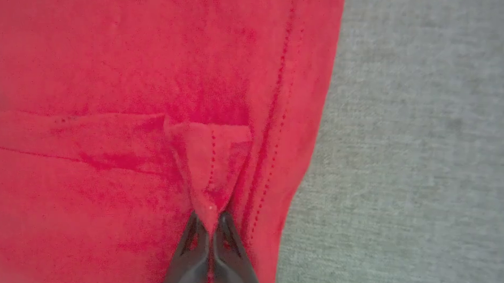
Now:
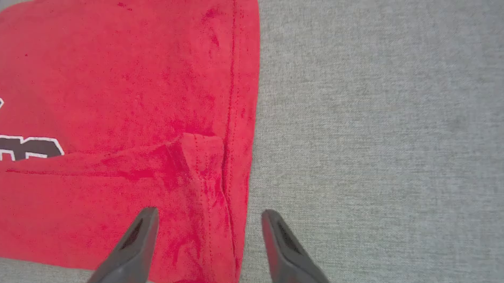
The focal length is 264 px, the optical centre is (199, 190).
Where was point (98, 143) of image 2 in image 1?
[47, 98]
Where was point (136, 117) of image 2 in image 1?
[112, 58]
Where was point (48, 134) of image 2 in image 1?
out of view
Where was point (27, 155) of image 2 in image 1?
out of view
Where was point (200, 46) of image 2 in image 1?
out of view
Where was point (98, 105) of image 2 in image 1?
[49, 30]
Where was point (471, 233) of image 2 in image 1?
out of view
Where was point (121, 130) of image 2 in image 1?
[86, 78]
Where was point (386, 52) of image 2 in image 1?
out of view
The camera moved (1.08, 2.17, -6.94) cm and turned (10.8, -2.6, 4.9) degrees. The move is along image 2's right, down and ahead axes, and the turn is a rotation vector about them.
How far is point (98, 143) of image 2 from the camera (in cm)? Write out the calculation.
In image 1: (47, 98)
Lens distortion: small
Without the rotation = (47, 98) rotated by (-10.8, 2.6, -4.9) degrees = (64, 164)
Parallax in x = 64 - 98 = -34 px
Pixels from centre = 64 - 199 = -135 px
Depth = (focal length * move right - pixels from centre * move ahead) / parallax = (264 * 1.08 - (-135) * (-6.94)) / (-34) = (285.12 - 936.9) / (-34) = -651.78 / (-34) = 19.2 cm
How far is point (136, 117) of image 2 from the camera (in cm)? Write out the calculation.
In image 1: (112, 58)
Lens distortion: small
Without the rotation = (112, 58) rotated by (-10.8, 2.6, -4.9) degrees = (123, 123)
Parallax in x = 123 - 136 = -13 px
Pixels from centre = 123 - 199 = -76 px
Depth = (focal length * move right - pixels from centre * move ahead) / parallax = (264 * 1.08 - (-76) * (-6.94)) / (-13) = (285.12 - 527.44) / (-13) = -242.32 / (-13) = 18.6 cm
